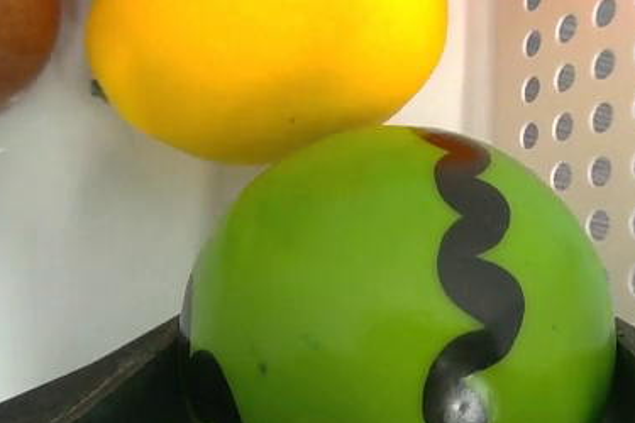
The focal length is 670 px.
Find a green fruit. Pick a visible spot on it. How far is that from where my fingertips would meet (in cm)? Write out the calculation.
Where the fingertips would meet: pixel (397, 329), depth ≈ 14.9 cm
Green fruit: pixel (400, 327), depth ≈ 9.4 cm
Forward = object depth - fingertip depth = 9.4 - 14.9 = -5.5 cm
Right of the fingertips ≈ 0.1 cm
Down from the fingertips ≈ -0.7 cm
Straight-line distance = sqrt(forward^2 + right^2 + down^2) = sqrt((-5.5)^2 + 0.1^2 + (-0.7)^2) = 5.5 cm
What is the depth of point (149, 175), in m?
0.182
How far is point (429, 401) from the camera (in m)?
0.093
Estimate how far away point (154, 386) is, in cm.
11.5
